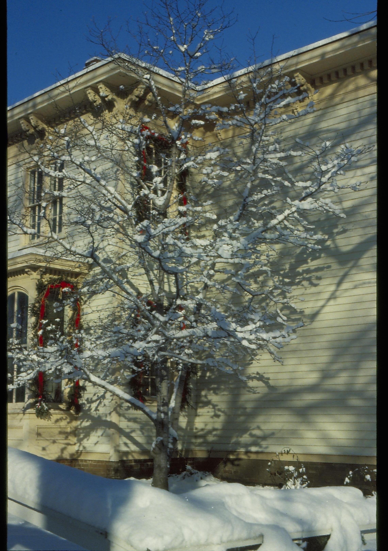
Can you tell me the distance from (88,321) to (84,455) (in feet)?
8.94

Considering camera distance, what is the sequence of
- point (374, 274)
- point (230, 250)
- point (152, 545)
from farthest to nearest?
point (374, 274)
point (230, 250)
point (152, 545)

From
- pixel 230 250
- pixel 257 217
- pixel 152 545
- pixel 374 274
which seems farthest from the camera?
pixel 257 217

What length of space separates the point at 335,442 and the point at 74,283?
6076 millimetres

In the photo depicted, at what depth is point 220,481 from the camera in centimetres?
1181

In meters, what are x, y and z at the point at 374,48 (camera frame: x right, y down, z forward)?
(3.38, -4.24, 10.66)

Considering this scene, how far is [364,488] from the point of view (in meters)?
9.88

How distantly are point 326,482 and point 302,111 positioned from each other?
6.63m

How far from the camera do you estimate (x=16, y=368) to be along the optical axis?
10.4 m

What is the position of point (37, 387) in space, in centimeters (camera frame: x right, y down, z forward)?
(-310, 223, 1132)

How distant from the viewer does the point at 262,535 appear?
16.3ft

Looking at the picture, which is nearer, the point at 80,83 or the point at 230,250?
the point at 230,250

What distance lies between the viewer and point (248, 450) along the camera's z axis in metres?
11.6

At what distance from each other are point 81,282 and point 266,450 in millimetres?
5165

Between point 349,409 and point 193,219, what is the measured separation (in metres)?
4.47

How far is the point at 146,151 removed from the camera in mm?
11477

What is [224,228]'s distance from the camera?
9.46m

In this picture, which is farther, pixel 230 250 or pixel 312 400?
pixel 312 400

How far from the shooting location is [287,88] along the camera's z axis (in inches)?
469

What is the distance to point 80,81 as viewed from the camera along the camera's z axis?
12086 millimetres

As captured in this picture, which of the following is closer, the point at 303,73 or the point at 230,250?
the point at 230,250

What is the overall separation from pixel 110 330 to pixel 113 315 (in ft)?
5.15

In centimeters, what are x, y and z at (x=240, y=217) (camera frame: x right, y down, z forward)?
(77, -98, 955)
